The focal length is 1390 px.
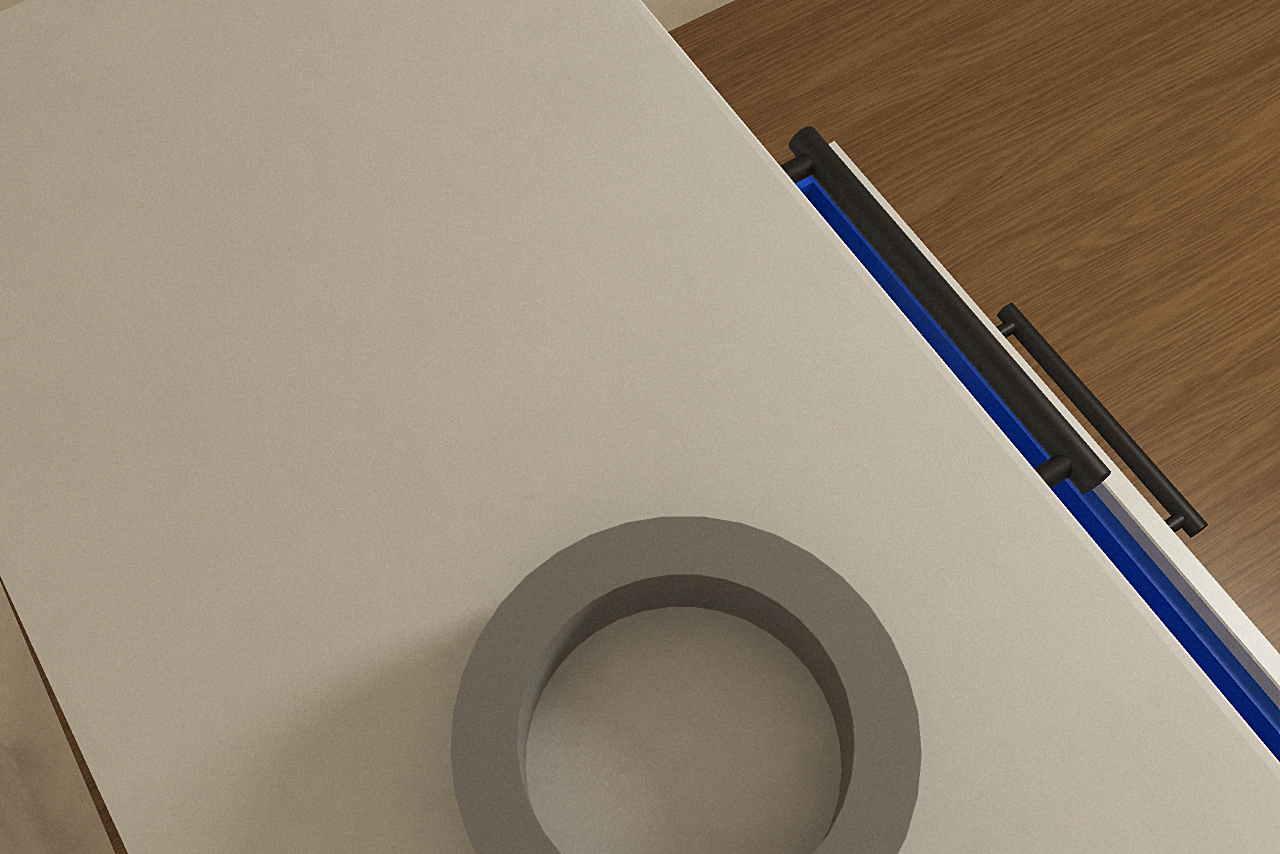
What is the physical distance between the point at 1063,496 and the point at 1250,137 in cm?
43.1

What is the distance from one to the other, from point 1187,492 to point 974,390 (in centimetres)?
22.4

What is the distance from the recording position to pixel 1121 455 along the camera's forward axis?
0.720 meters

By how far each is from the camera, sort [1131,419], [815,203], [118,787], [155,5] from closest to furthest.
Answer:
[118,787], [155,5], [815,203], [1131,419]

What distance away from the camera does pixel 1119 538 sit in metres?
0.677

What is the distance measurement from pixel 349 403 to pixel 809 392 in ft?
0.410

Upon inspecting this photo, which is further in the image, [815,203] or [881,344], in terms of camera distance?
[815,203]

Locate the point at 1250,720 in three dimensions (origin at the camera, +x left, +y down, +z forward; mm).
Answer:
(-286, 138, 652)

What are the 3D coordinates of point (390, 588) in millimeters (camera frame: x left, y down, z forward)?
(64, 41, 354)

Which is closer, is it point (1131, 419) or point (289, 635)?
point (289, 635)

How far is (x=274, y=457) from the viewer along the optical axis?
37.1cm

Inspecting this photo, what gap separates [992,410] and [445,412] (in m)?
0.418

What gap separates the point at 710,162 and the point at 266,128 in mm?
134

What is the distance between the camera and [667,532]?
1.098 feet

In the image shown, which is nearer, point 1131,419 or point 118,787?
point 118,787

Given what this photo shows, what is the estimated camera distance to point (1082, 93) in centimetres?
100.3

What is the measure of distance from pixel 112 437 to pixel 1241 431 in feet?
2.399

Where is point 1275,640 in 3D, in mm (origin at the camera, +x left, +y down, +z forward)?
(-376, 126, 823)

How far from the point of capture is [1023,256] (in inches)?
37.09

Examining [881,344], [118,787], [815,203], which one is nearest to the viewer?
[118,787]

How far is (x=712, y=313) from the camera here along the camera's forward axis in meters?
0.389

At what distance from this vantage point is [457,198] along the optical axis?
40.7 cm

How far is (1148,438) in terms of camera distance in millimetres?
882
